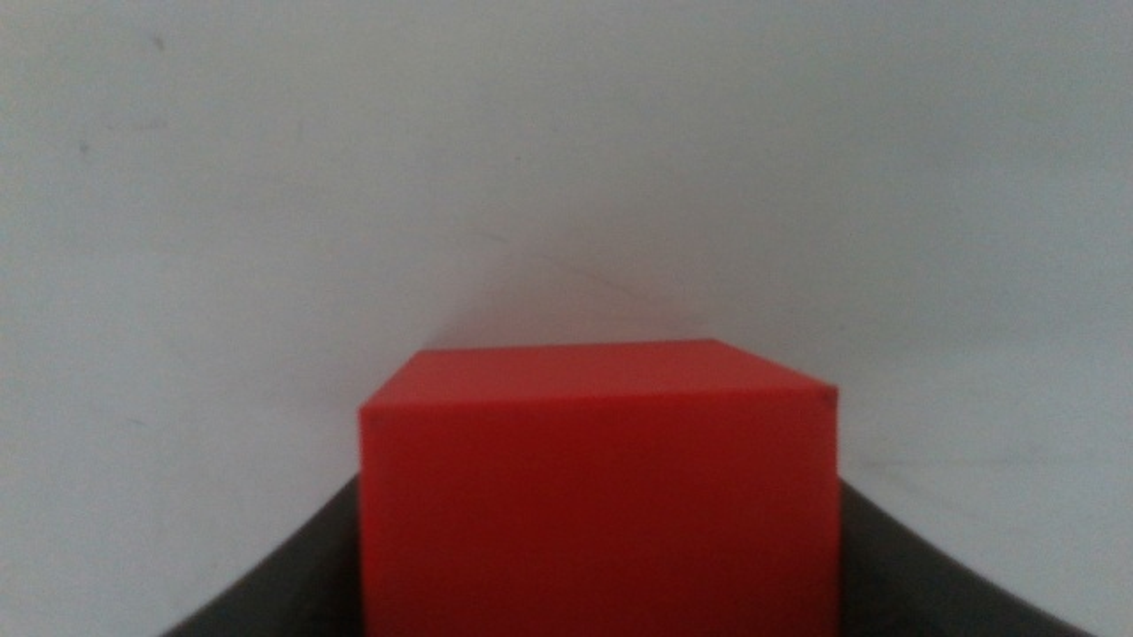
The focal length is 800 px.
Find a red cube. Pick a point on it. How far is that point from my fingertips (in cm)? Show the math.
Where the fingertips would meet: at (600, 515), depth ≈ 11.9 cm
Red cube: at (599, 478), depth ≈ 9.1 cm
Ahead = object depth - fingertip depth = 9.1 - 11.9 = -2.8 cm
Right of the fingertips ≈ -0.1 cm
Down from the fingertips ≈ -1.1 cm
Straight-line distance = √(ahead² + right² + down²) = √((-2.8)² + (-0.1)² + (-1.1)²) = 3.0 cm
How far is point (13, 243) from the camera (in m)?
0.129
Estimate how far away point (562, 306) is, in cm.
13.7
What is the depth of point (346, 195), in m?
0.133
